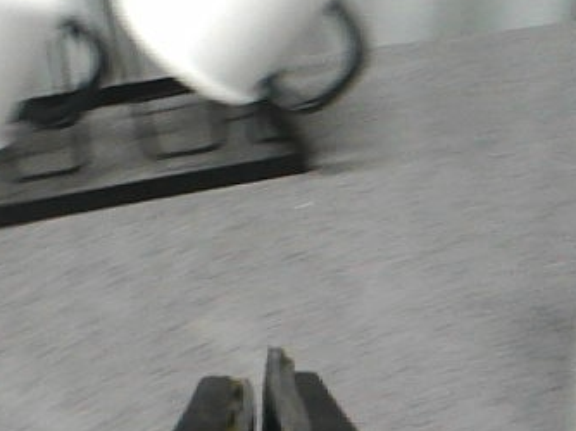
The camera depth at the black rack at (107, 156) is twenty inches.
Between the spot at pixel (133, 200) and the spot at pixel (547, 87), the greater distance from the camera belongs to the spot at pixel (547, 87).
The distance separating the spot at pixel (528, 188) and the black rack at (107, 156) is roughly ten inches.
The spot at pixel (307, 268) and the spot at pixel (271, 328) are two inches apart.
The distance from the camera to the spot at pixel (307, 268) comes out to seventeen inches.
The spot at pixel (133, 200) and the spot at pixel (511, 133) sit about ten inches from each other.
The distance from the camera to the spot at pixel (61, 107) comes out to eighteen inches.
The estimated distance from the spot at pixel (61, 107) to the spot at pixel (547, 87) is thirteen inches.
